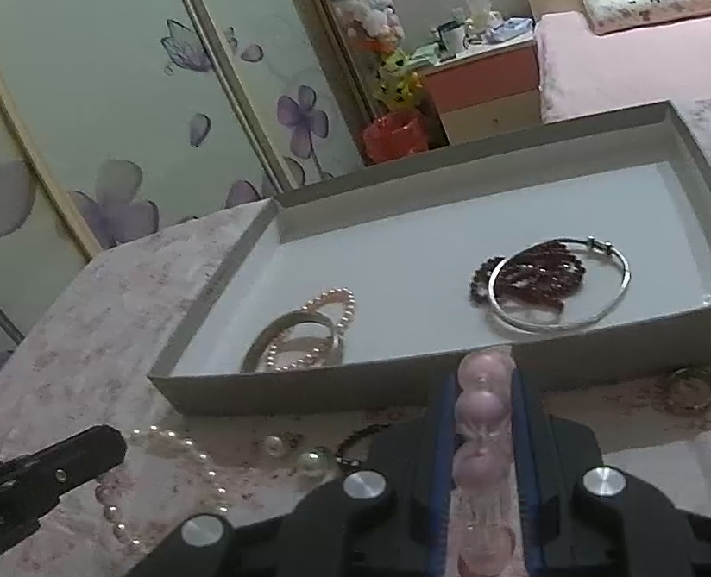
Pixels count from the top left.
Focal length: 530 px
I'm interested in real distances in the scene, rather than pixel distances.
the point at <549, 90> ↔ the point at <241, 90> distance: 0.98 meters
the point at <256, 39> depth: 1.75 meters
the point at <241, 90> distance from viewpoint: 1.64 meters
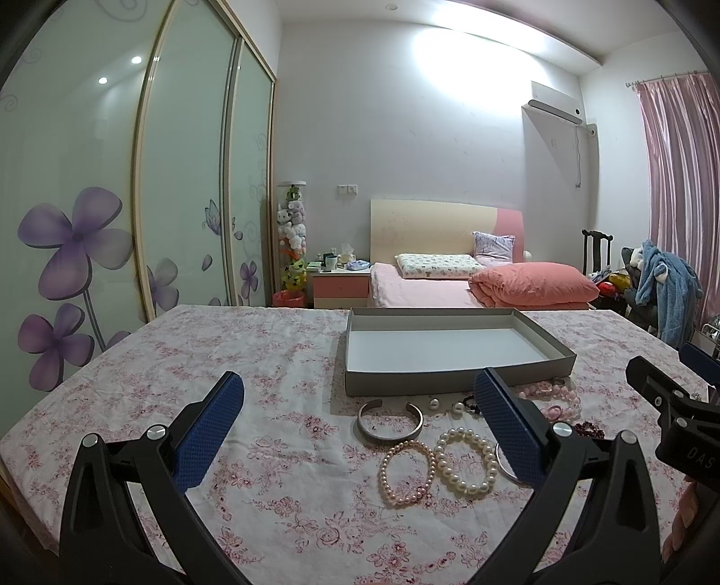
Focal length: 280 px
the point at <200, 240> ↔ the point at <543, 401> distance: 1.51 meters
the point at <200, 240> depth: 1.27 meters
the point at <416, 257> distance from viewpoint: 2.21 meters
